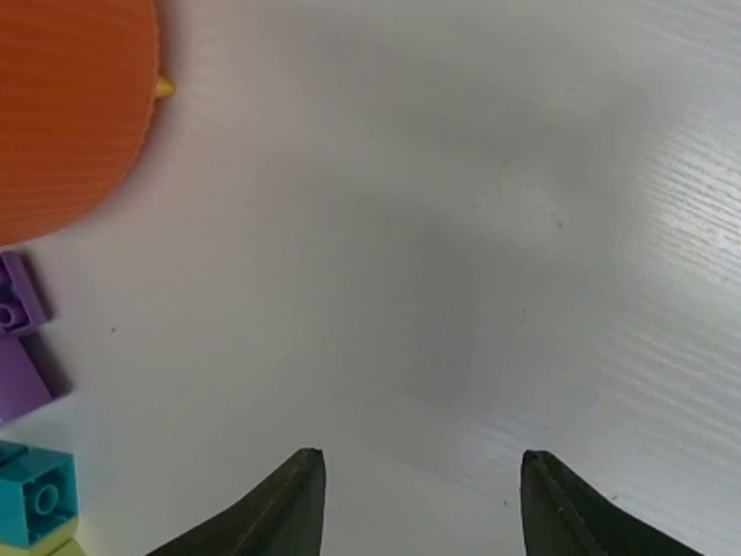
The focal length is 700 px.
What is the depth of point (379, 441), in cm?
27.6
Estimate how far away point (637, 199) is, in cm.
23.0
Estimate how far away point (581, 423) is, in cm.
25.5
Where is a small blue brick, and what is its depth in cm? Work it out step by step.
Position in the image: (32, 489)
Edge pixels: (26, 452), (33, 542)
Span in the image = sqrt((33 - 26)^2 + (542 - 452)^2) = 90 px
Real span ≈ 4.0 cm
Depth = focal length * real span / span in the image = 700 * 4.0 / 90 = 31.1 cm
